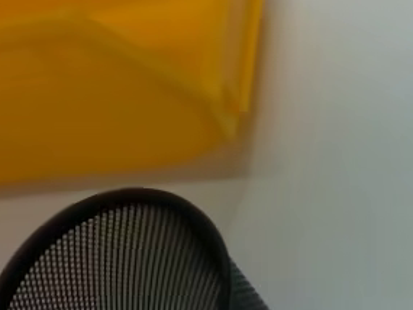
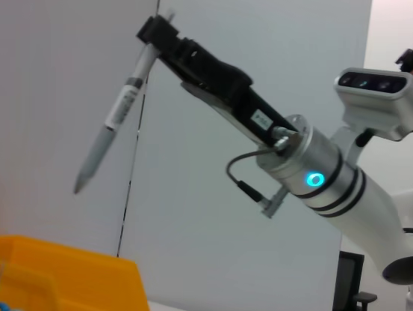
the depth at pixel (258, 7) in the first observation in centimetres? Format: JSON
{"estimate_cm": 42}
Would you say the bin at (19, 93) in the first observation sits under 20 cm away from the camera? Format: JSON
{"estimate": false}
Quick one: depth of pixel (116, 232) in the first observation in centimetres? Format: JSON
{"estimate_cm": 30}
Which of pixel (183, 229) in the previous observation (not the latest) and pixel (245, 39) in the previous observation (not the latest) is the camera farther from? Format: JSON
{"estimate": "pixel (245, 39) in the previous observation (not the latest)"}
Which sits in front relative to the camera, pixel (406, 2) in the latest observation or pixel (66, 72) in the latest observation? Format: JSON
{"estimate": "pixel (66, 72) in the latest observation"}
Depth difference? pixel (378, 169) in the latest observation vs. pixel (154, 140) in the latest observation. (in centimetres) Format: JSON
{"estimate_cm": 148}
